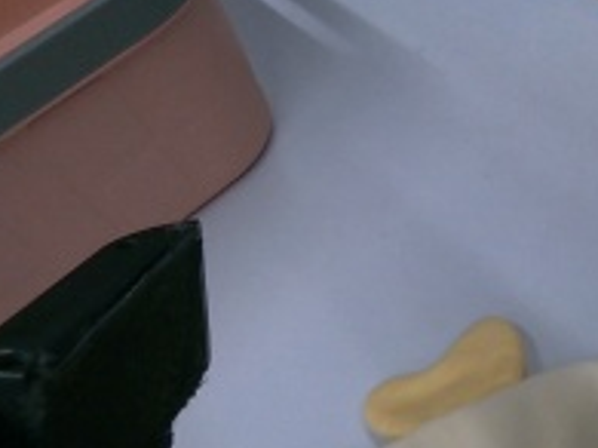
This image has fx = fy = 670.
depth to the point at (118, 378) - 0.074 m
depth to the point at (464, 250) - 0.206 m
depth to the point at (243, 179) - 0.255 m
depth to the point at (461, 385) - 0.177 m
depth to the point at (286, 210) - 0.241 m
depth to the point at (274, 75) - 0.281 m
